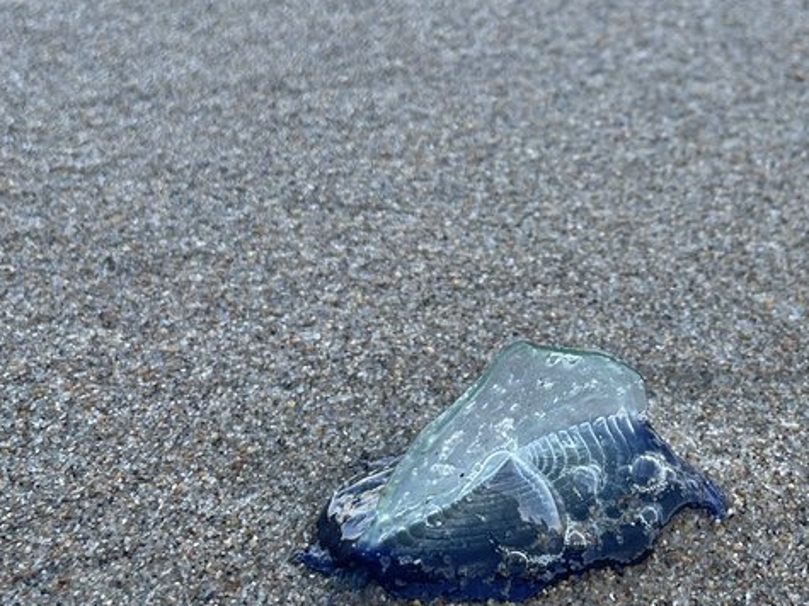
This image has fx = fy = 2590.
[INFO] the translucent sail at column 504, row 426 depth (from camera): 34 cm
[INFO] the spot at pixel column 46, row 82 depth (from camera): 45 cm
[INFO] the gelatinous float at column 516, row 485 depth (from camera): 33 cm
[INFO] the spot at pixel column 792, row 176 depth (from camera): 43 cm
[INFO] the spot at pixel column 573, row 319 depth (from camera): 39 cm
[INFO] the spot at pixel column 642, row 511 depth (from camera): 34 cm
